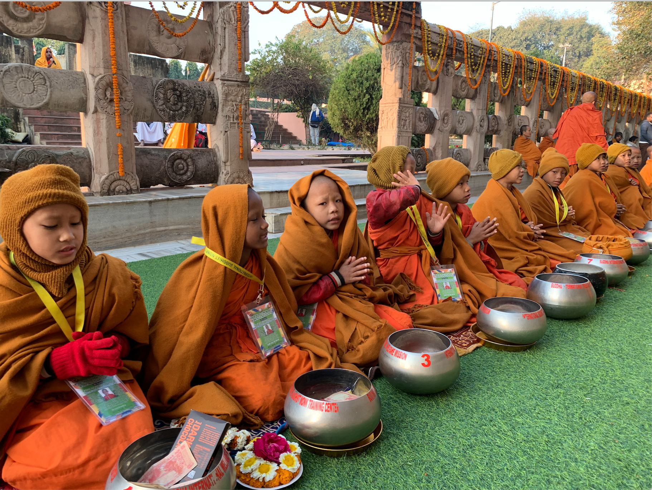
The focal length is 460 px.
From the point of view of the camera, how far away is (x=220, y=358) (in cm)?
229

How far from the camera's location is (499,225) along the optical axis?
445 centimetres

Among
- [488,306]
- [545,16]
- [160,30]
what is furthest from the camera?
[545,16]

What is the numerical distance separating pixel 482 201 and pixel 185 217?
3750 millimetres

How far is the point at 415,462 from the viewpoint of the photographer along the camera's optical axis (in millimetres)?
1881

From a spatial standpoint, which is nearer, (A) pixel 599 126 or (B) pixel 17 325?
(B) pixel 17 325

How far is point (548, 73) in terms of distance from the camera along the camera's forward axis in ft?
42.7

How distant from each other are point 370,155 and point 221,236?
16608 millimetres

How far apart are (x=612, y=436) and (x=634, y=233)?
4358mm

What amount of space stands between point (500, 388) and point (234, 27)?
19.3ft

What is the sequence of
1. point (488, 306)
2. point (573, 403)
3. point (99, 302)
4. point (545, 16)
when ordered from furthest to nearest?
point (545, 16), point (488, 306), point (573, 403), point (99, 302)

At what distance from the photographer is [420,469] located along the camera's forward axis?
1.84 meters

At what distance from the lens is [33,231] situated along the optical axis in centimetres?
172

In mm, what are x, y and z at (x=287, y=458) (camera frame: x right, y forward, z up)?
(-150, 1788, -827)

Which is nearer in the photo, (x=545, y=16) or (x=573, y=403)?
(x=573, y=403)

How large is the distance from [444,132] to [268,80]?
19221 millimetres

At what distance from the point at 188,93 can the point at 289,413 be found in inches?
209

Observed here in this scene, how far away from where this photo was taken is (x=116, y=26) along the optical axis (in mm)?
5379

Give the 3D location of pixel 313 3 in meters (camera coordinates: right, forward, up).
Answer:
(-0.20, 7.24, 3.80)

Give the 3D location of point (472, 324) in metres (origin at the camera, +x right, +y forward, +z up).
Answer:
(1.05, 3.29, -0.57)

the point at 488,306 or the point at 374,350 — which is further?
the point at 488,306

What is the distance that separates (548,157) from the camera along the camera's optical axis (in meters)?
5.03

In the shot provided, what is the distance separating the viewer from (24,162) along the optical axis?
16.5ft
